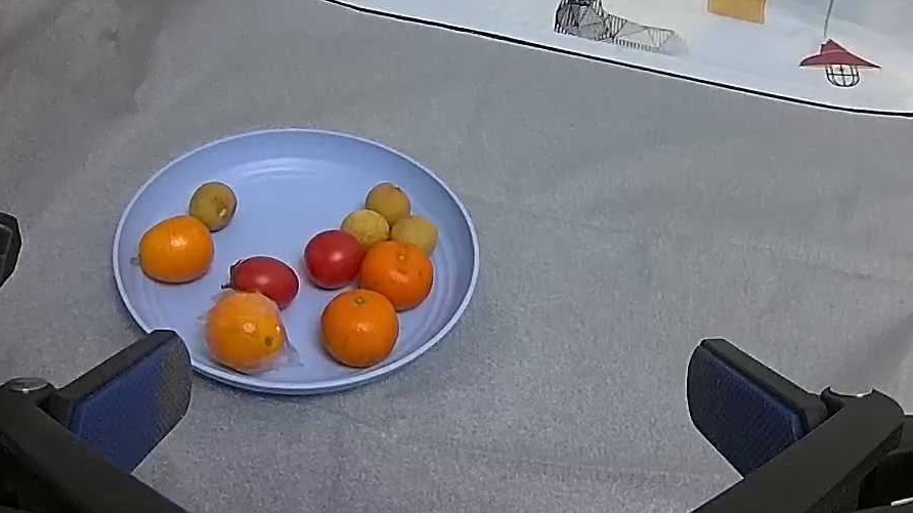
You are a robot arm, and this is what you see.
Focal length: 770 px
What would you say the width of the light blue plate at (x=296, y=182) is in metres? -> Approx. 0.191 metres
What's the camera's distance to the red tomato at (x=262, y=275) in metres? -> Approx. 0.370 metres
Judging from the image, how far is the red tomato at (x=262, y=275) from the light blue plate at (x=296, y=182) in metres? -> Approx. 0.097 metres
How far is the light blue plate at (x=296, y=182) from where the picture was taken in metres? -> Approx. 0.457 metres
